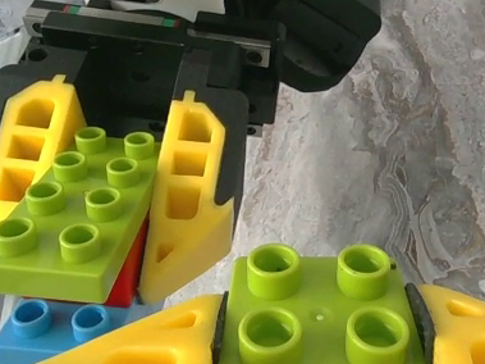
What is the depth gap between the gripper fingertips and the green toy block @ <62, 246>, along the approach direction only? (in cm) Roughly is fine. Around 3 centimeters.
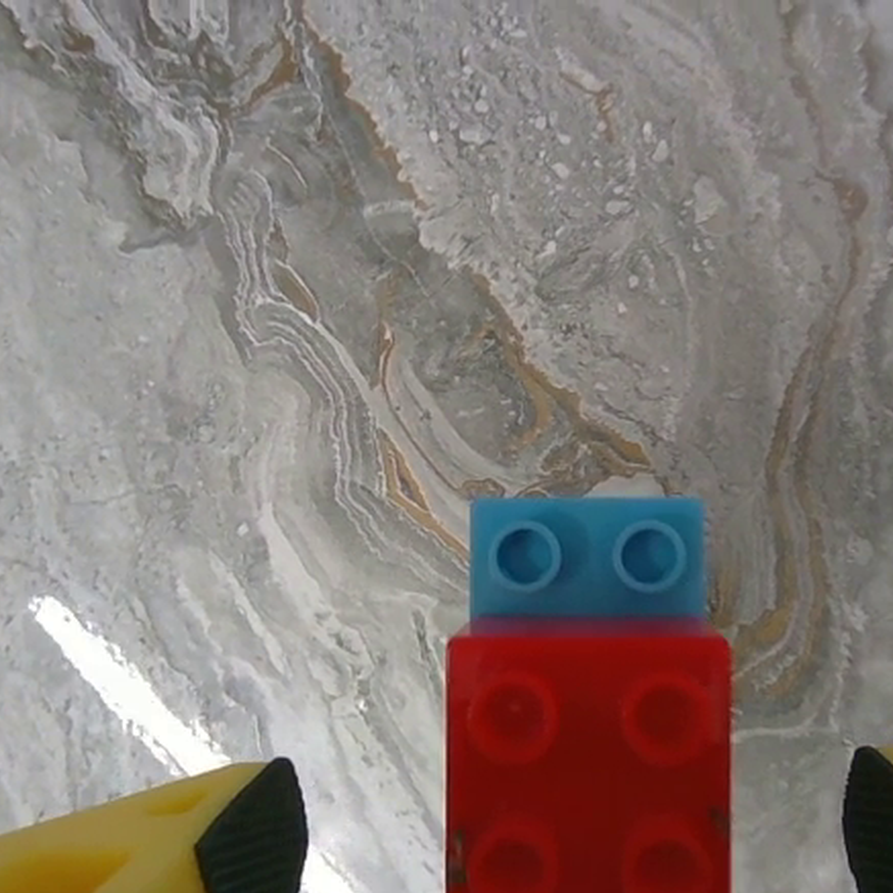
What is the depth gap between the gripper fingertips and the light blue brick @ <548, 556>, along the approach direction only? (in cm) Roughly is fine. Around 2 centimeters.
